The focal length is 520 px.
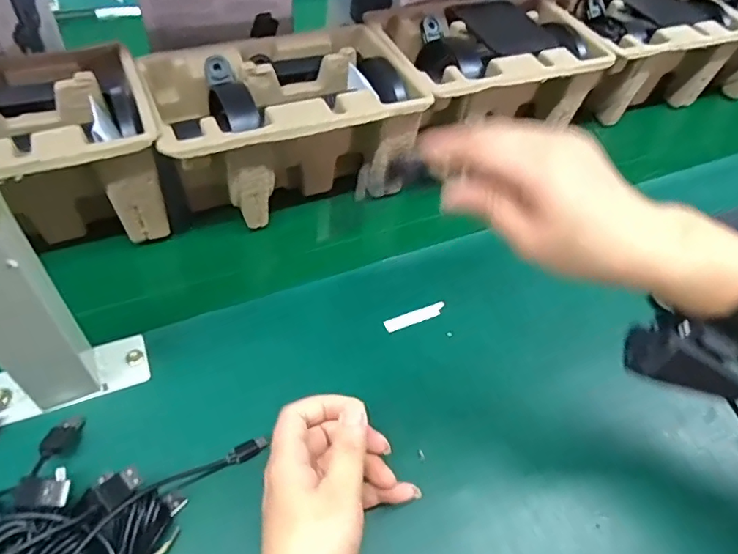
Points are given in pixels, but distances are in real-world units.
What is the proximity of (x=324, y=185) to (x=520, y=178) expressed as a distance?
271mm

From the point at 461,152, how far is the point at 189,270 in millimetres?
299

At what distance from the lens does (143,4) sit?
0.49 metres

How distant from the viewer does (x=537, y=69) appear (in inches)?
19.67

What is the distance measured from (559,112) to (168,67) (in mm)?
404

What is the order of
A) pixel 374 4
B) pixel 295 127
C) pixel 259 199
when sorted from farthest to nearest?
pixel 374 4 → pixel 259 199 → pixel 295 127

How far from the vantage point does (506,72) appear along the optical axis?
1.595 ft

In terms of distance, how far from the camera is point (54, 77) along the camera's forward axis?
0.42m

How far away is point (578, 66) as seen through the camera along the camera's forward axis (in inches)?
20.18

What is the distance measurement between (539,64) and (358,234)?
242 mm

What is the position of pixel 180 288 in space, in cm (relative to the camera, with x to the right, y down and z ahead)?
(-17.3, 1.0, 47.5)

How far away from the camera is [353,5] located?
60.0 centimetres

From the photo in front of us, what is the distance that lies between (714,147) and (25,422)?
3.011ft

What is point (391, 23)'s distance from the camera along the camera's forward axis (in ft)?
1.73

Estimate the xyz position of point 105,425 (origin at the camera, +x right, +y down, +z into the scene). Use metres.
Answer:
(-0.179, 0.101, 0.351)

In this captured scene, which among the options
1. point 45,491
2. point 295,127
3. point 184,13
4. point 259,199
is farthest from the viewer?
point 184,13

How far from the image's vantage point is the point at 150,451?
0.36 metres

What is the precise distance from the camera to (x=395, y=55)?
0.48 metres

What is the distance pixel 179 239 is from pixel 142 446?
187 millimetres

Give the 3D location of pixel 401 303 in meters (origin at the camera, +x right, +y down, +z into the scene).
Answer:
(0.029, 0.024, 0.455)

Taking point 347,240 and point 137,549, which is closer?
point 137,549

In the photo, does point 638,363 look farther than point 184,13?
No

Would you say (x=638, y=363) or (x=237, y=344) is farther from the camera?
(x=237, y=344)
